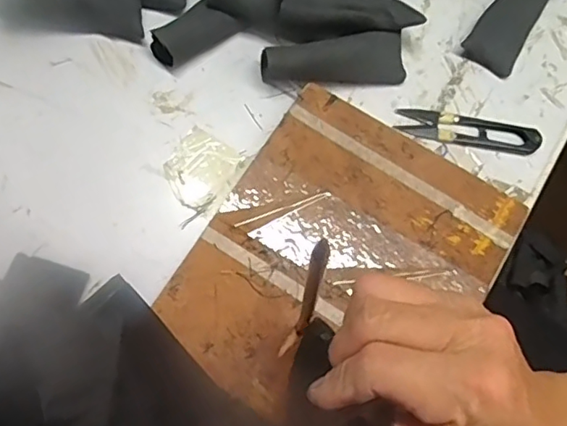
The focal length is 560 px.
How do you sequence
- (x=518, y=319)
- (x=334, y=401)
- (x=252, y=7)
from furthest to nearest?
1. (x=518, y=319)
2. (x=252, y=7)
3. (x=334, y=401)

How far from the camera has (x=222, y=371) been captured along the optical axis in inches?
13.62

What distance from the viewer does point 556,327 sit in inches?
41.30

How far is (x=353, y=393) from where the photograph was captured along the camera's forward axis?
204mm

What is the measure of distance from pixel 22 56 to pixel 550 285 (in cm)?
101.3

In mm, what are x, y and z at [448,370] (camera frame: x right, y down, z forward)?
(56, 53, 191)

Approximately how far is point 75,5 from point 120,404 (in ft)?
0.942

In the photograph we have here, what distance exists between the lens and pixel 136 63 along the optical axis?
0.419 meters

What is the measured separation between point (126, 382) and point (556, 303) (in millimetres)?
979

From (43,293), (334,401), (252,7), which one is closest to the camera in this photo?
(334,401)

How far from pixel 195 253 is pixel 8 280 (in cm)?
12.5

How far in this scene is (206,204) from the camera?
387 millimetres

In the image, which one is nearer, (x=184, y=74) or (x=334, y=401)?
(x=334, y=401)

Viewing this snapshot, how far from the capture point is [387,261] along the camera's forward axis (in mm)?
370

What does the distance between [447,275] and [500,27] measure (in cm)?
19.5

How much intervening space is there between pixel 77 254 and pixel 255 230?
0.123 metres

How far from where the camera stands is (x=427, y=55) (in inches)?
16.83

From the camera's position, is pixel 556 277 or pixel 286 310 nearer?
pixel 286 310

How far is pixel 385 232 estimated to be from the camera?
1.229 ft

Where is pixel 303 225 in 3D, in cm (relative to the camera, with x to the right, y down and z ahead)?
(1.4, 0.9, 37.5)

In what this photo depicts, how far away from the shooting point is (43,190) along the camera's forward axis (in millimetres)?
388

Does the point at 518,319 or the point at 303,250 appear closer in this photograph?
the point at 303,250

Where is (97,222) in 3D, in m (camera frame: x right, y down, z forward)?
(-0.129, 0.007, 0.383)
